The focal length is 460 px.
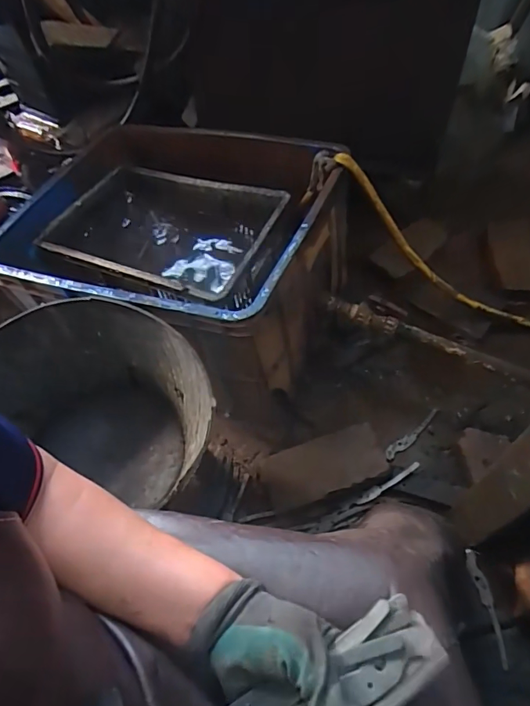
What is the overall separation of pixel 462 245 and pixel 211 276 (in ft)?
2.462

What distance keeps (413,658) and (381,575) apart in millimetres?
78

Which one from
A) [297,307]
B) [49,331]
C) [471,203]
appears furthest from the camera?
[471,203]

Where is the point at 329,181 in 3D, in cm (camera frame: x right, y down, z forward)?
(13.1, -34.3, 92.5)

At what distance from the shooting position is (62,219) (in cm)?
109.9

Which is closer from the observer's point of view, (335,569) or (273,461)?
(335,569)

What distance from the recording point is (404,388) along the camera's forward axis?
1.057 m

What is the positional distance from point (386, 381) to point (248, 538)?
0.722 meters

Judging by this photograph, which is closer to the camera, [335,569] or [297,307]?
[335,569]

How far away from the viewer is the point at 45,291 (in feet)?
2.897

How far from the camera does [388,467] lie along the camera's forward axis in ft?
2.906

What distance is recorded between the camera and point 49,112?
5.855 ft

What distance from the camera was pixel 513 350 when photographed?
116.2 cm

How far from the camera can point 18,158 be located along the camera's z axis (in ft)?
5.040

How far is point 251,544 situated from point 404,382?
2.446 ft

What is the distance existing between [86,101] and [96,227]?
400 mm

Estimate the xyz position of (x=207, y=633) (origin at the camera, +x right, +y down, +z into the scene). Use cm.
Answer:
(-4.3, 21.3, 34.1)

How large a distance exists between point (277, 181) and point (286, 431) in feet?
2.047

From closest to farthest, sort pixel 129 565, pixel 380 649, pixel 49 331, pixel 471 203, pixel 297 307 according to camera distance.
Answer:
pixel 380 649
pixel 129 565
pixel 49 331
pixel 297 307
pixel 471 203

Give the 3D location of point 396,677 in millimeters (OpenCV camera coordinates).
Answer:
(91, 226, 304)

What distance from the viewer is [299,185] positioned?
1.128 m

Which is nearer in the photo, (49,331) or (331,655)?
(331,655)

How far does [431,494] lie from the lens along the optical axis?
0.851 meters
